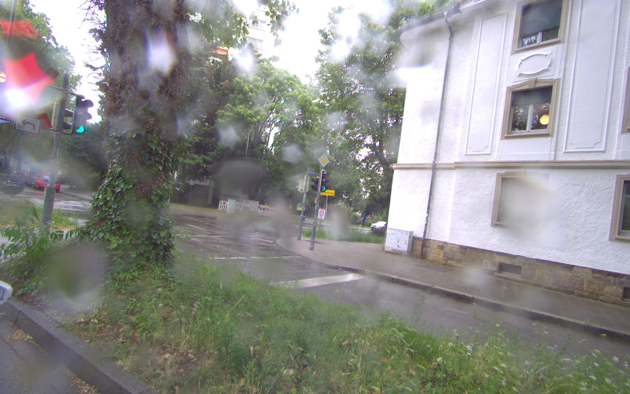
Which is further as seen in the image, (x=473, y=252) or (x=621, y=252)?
(x=473, y=252)

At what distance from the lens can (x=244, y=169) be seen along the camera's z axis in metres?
32.8

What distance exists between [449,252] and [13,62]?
13.2 metres

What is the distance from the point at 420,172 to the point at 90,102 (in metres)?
11.7

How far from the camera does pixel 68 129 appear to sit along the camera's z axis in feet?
22.6

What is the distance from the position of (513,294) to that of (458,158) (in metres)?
5.72

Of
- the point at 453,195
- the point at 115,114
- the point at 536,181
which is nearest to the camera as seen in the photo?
the point at 536,181

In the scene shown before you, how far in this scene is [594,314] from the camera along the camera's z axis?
738 cm

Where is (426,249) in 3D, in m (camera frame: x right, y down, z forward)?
(4.56, 1.74, 13.38)

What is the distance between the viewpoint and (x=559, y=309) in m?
7.54

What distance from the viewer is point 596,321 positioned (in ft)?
22.4

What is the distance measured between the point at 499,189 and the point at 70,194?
1255 cm

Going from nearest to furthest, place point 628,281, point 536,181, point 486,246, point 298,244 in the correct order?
1. point 628,281
2. point 536,181
3. point 486,246
4. point 298,244

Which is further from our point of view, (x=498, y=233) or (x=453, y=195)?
(x=453, y=195)

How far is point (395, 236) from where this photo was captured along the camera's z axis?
46.4ft

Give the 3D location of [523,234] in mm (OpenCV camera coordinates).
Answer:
(6882, 922, 10739)

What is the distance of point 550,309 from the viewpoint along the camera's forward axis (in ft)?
24.6

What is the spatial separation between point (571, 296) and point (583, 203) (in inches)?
106

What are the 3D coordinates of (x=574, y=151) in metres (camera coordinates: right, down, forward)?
(7.93, -1.62, 9.96)

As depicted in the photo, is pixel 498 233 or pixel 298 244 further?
pixel 298 244

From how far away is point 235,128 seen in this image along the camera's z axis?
1273 inches

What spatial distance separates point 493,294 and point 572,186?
4.63m

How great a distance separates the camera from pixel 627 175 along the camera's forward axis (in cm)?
903
